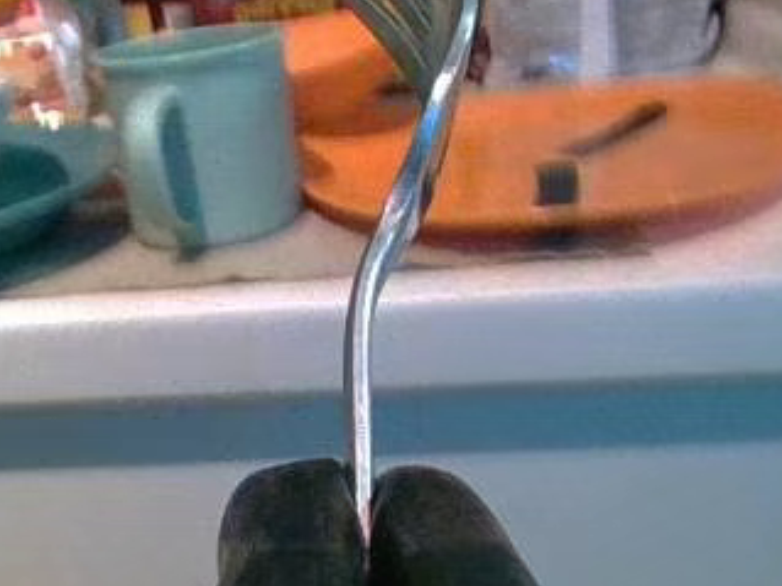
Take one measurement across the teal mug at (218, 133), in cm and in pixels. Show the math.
Real span ≈ 7.4 cm
Endpoints: (123, 152), (292, 120)
Apparent span = sqrt((292 - 123)^2 + (152 - 120)^2) = 172 px
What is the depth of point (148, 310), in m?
0.368
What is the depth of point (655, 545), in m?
0.387
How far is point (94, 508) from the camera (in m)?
0.428
